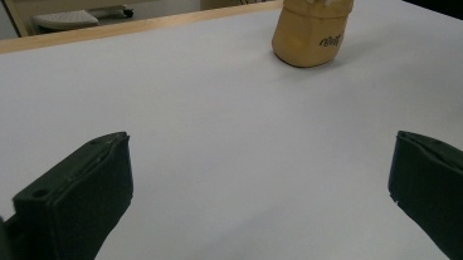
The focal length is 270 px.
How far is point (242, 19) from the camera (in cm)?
44.0
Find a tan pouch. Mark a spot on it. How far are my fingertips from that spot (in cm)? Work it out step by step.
Where the fingertips would meet: at (255, 143), depth ≈ 11.4 cm
Tan pouch: at (312, 21), depth ≈ 29.0 cm
Ahead = object depth - fingertip depth = 29.0 - 11.4 = 17.6 cm
Right of the fingertips ≈ 7.7 cm
Down from the fingertips ≈ -11.8 cm
Distance = √(ahead² + right² + down²) = √(17.6² + 7.7² + (-11.8)²) = 22.5 cm
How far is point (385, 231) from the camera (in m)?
0.171
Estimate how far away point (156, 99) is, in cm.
26.1
